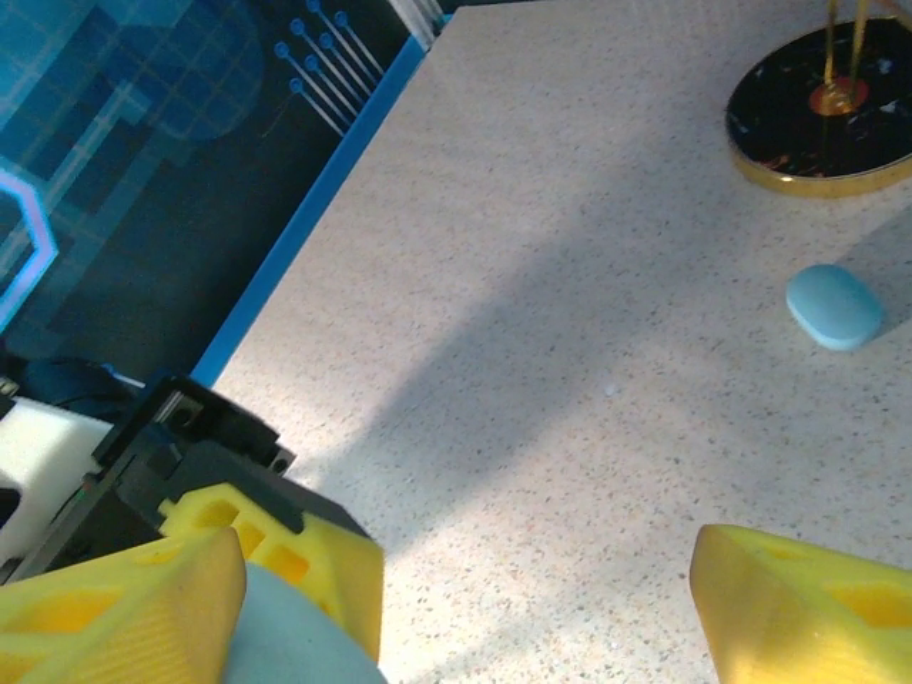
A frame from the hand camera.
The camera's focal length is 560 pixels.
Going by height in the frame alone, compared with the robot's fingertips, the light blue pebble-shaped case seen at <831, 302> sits higher.
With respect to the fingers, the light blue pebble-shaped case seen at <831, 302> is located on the right.
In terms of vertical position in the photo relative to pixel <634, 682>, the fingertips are further up.
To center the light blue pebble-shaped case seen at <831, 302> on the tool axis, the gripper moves 0.23 metres to the right and 0.06 metres down.
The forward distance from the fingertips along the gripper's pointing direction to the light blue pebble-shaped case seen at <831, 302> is 0.26 metres.
